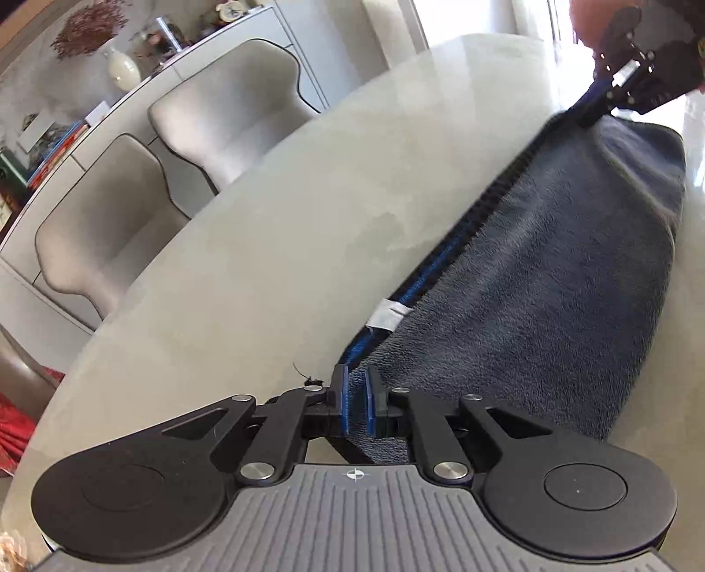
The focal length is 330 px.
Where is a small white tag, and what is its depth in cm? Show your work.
Location: (387, 314)
Endpoints: (380, 329), (397, 302)
Apparent size = √((397 − 380)² + (329 − 302)²) = 32 px
Physical size ≈ 2.0 cm
Distance from the camera = focal length × physical size ÷ apparent size = 330 × 2.0 ÷ 32 = 20.6 cm
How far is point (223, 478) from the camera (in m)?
0.06
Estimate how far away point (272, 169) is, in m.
0.38
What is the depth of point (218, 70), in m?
0.70
